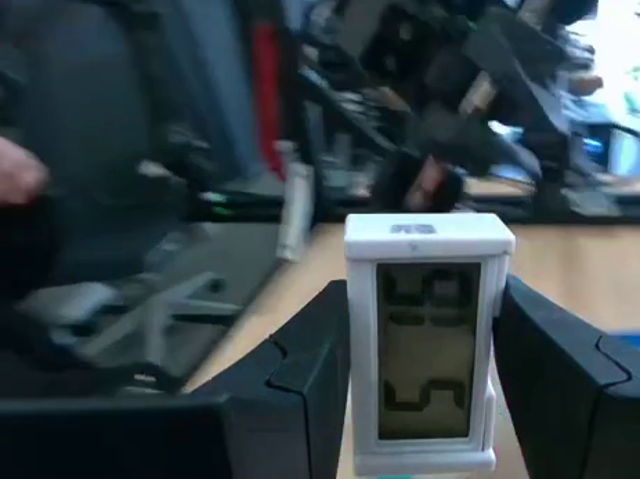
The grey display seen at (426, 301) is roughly 2.2 cm across.
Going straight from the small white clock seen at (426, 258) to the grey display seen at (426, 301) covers 1.1 cm.
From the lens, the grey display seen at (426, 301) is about 9.9 cm away.
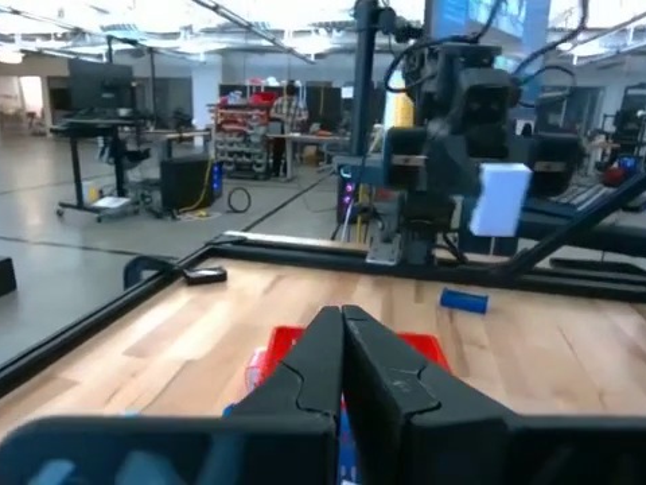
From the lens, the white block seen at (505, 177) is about 35.7 cm away.
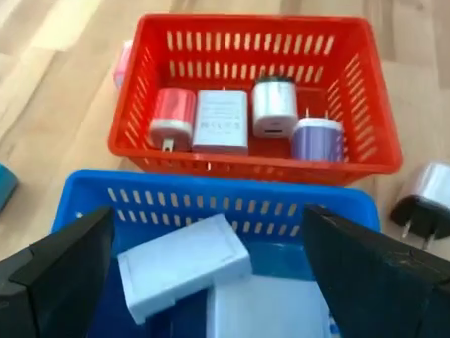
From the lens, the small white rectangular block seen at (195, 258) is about 15.5 cm away.
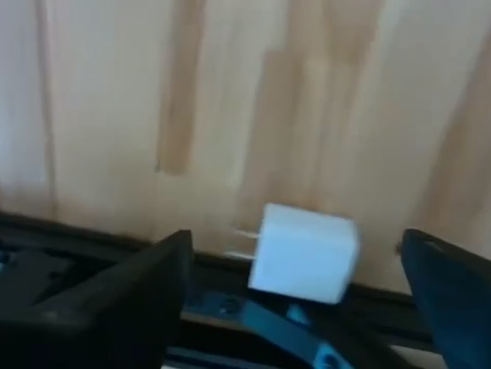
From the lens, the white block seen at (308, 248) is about 15.3 cm away.
